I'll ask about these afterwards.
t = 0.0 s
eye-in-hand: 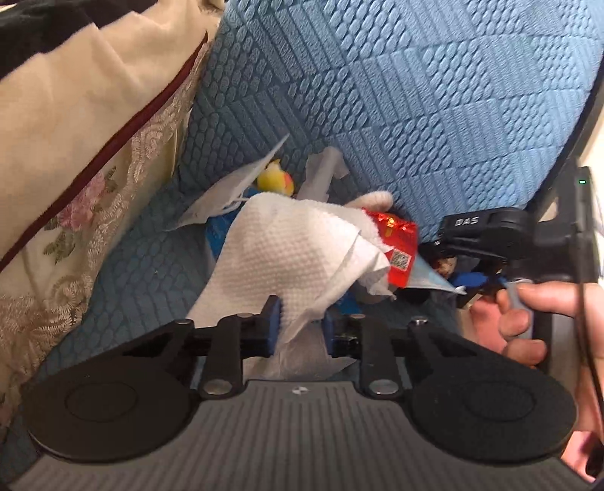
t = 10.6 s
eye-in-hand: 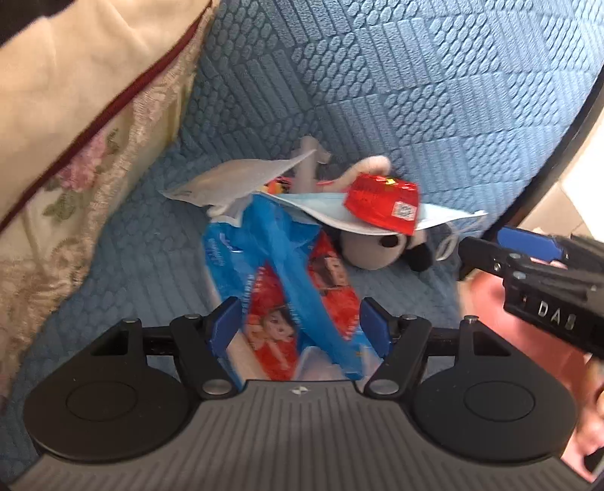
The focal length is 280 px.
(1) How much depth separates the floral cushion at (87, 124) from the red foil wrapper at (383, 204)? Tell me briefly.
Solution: Approximately 9.5 cm.
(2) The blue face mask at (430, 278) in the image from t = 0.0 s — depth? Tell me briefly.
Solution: Roughly 21.4 cm from the viewpoint.
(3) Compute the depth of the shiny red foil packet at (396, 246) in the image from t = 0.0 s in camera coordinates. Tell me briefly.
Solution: Estimated at 20.5 cm.
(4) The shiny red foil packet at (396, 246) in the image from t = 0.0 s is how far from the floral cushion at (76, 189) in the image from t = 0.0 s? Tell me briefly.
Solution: Roughly 21.4 cm in a straight line.
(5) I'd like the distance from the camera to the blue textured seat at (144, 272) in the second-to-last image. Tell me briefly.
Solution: Depth: 18.9 cm.
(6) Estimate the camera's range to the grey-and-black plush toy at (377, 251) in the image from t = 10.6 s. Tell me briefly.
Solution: Around 22.7 cm.
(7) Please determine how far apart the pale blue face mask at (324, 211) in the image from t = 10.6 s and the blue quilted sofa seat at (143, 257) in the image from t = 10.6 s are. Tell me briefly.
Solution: I get 13.3 cm.
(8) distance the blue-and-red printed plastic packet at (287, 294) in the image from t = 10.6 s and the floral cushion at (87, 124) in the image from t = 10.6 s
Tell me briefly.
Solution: I get 14.8 cm.
